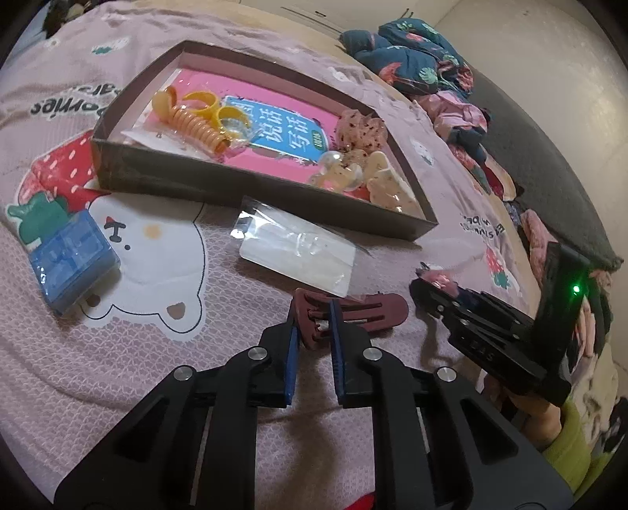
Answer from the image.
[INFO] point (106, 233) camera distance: 3.8 inches
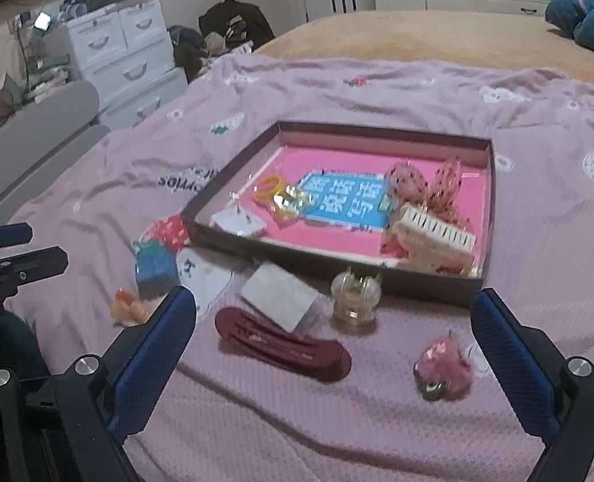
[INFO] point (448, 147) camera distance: 15.9 inches
